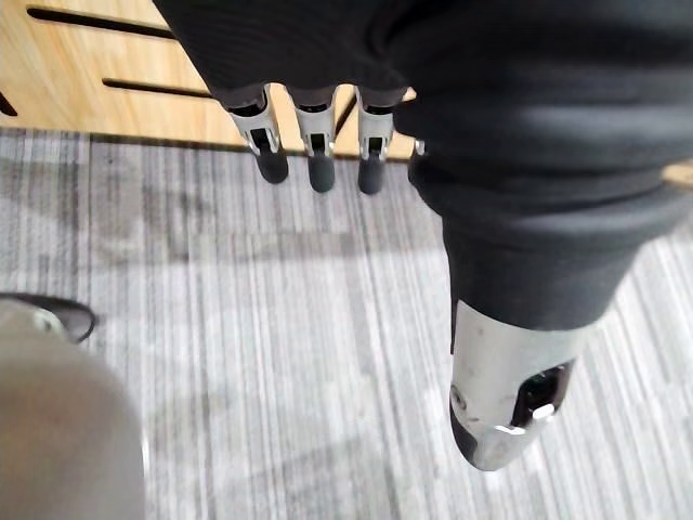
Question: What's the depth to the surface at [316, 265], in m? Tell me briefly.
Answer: I'd estimate 0.591 m.

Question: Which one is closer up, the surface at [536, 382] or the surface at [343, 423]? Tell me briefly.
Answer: I'd say the surface at [536, 382].

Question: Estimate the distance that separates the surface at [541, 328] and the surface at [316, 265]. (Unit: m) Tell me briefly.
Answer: Roughly 0.529 m.

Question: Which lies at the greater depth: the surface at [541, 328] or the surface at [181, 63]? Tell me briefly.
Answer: The surface at [181, 63] is further away.

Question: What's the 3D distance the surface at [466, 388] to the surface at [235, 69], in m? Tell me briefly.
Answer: Approximately 0.107 m.

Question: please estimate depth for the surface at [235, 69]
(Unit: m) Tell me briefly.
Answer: That's 0.080 m.

